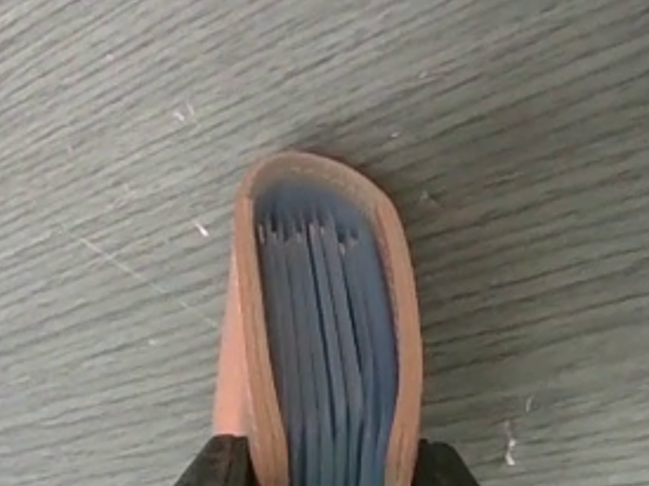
- Hey, which is nearer the camera, pixel (x=74, y=119) or pixel (x=291, y=46)?
- Pixel (x=291, y=46).
- Looking at this photo, what's the depth of pixel (x=76, y=293)?
- 0.221 m.
- Estimate the extra distance from the camera to pixel (x=239, y=128) compared with pixel (x=260, y=430).
- 0.042 m.
- Is pixel (x=385, y=270) more distant from the camera than 0.36 m? Write 1 for yes and 0 for no.
- 0
- Estimate the camera's range to pixel (x=518, y=20).
- 0.152 m.
- What is the direct line distance between pixel (x=239, y=128) and pixel (x=291, y=46)?
- 0.019 m.
- What is the direct line distance between pixel (x=74, y=119) and pixel (x=518, y=20)?
- 0.090 m.
